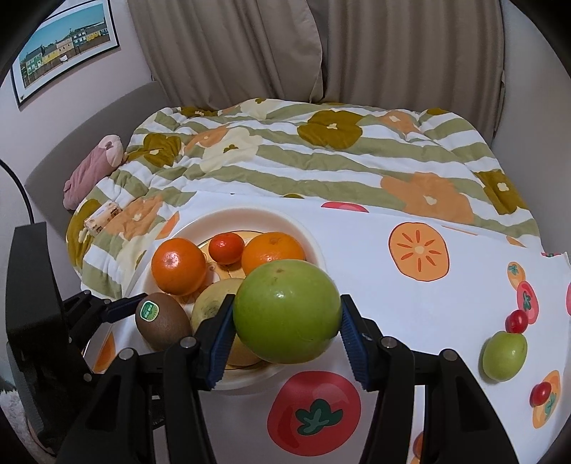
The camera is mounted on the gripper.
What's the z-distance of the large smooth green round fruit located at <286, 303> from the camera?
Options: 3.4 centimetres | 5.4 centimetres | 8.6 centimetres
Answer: 8.6 centimetres
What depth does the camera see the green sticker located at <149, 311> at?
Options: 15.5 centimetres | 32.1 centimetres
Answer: 15.5 centimetres
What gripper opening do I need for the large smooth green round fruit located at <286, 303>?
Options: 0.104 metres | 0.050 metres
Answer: 0.050 metres
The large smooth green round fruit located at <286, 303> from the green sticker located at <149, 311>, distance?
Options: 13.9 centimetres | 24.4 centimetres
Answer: 13.9 centimetres
